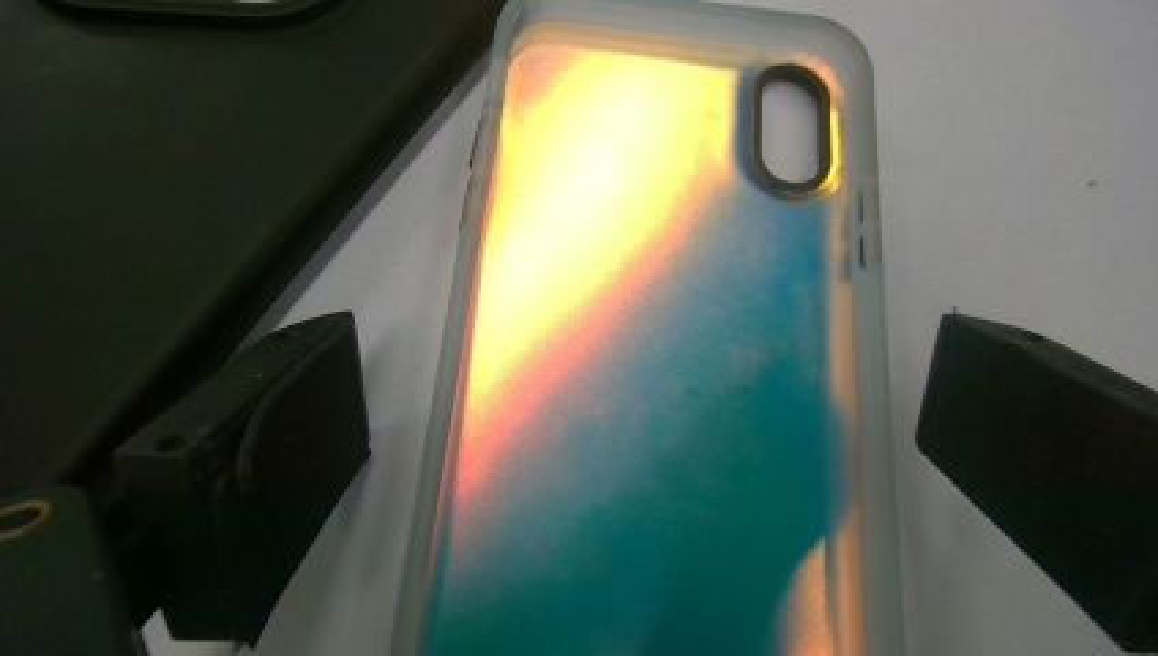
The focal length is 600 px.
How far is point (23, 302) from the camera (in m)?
0.089
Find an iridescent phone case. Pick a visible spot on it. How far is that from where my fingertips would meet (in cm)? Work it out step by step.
Where the fingertips would meet: at (632, 338), depth ≈ 11.2 cm
Iridescent phone case: at (654, 370), depth ≈ 10.5 cm
Forward = object depth - fingertip depth = 10.5 - 11.2 = -0.7 cm
Right of the fingertips ≈ 0.3 cm
Down from the fingertips ≈ 0.5 cm
Straight-line distance = √(forward² + right² + down²) = √((-0.7)² + 0.3² + 0.5²) = 0.9 cm
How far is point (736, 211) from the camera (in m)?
0.116
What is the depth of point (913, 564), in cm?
10.0
